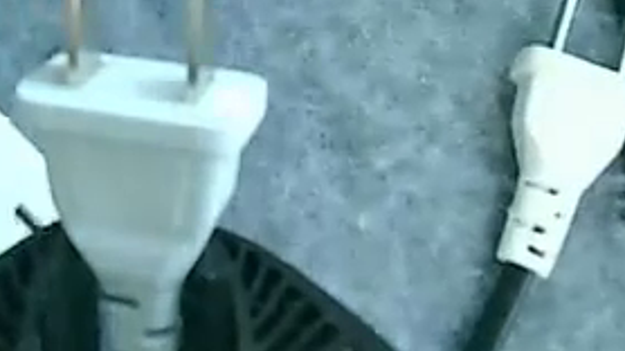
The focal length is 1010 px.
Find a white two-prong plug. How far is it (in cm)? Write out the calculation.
Pixel: (578, 106)
Edge pixels: (516, 104), (610, 161)
Size in pixels = sqrt((610 - 516)^2 + (161 - 104)^2) = 110 px
True size ≈ 1.9 cm
Distance from the camera = focal length * true size / size in pixels = 1010 * 1.9 / 110 = 17.4 cm
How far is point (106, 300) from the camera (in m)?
0.116
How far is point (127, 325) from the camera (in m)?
0.117
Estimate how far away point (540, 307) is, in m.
0.181
